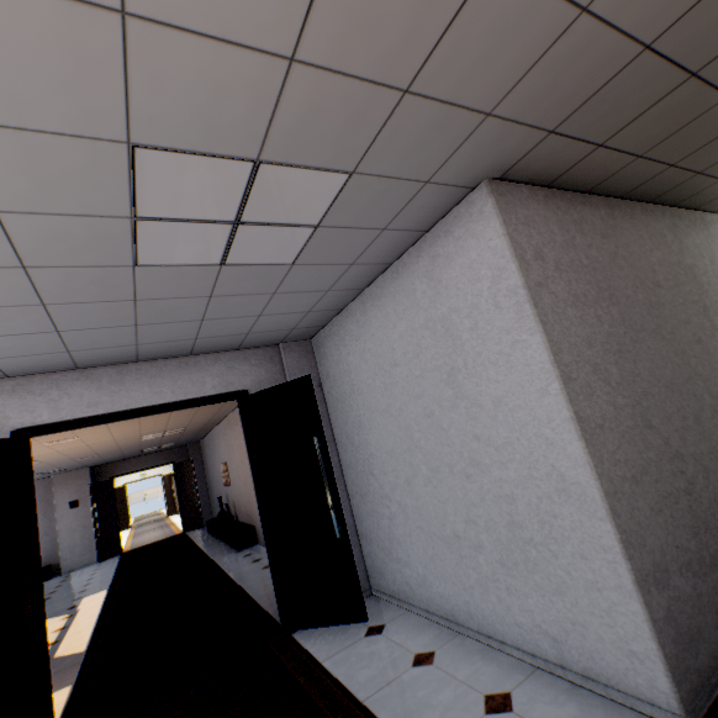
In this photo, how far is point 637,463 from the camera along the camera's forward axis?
226cm

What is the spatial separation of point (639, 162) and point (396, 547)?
12.5 feet

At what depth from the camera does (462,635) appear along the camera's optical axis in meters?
3.16

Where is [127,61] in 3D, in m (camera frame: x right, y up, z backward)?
(-0.72, 0.93, -1.23)

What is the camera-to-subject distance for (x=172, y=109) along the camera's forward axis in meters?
1.43

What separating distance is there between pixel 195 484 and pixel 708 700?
1500cm

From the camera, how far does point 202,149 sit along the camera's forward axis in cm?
164

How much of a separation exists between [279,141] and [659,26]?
65.9 inches

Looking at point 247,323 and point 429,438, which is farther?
point 247,323

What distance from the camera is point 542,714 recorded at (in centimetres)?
220

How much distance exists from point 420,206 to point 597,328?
1.38 m

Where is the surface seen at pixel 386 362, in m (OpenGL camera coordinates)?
(0.26, -0.02, -3.61)

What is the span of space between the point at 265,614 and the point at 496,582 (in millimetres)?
3124

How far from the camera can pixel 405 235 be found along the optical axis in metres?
2.86

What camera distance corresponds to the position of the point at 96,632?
5886 millimetres

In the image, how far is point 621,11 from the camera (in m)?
1.47

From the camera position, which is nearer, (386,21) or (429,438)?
(386,21)

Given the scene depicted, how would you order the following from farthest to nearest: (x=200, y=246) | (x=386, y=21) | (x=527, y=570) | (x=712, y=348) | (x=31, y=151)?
(x=712, y=348) > (x=527, y=570) > (x=200, y=246) > (x=31, y=151) > (x=386, y=21)

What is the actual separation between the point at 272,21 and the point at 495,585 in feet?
11.0

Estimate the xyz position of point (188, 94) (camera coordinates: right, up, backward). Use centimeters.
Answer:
(-60, 94, -138)

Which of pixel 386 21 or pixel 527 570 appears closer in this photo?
pixel 386 21

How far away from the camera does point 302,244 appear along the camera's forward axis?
262cm

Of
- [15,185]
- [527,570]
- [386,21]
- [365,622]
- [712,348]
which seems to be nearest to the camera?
[386,21]
